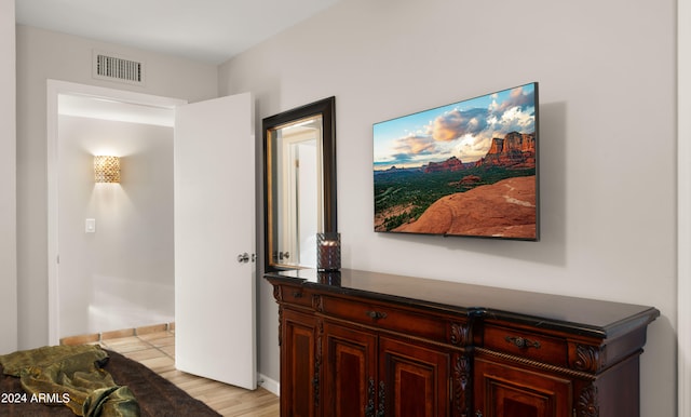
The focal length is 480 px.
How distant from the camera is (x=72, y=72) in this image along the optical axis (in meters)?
3.43

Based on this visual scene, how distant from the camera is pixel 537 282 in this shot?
1920mm

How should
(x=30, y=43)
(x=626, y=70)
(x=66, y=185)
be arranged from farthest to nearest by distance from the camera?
1. (x=66, y=185)
2. (x=30, y=43)
3. (x=626, y=70)

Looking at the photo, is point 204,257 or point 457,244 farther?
point 204,257

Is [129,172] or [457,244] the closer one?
[457,244]

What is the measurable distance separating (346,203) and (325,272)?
47 centimetres

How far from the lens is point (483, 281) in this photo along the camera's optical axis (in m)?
2.11

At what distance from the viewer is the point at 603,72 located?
5.69ft

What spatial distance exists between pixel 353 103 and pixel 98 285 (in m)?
3.64

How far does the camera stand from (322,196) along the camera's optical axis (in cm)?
305

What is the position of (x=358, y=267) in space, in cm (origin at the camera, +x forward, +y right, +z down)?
(276, 8, 34)

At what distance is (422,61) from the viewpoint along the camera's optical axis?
7.84 ft

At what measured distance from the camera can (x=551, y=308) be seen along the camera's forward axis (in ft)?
5.16

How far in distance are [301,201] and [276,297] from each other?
2.78 feet

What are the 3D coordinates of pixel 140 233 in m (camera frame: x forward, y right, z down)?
(5.16, -2.22, 0.28)

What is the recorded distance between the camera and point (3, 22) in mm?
2822

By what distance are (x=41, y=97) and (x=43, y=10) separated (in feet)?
1.93

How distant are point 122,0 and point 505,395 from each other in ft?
9.80

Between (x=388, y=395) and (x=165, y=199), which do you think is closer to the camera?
(x=388, y=395)

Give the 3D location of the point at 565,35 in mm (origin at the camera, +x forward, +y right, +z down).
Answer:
(1836, 848, -669)

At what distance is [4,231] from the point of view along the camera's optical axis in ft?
9.41

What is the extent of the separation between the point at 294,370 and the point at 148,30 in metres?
2.54

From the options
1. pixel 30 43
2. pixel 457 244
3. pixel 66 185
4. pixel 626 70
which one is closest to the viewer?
pixel 626 70
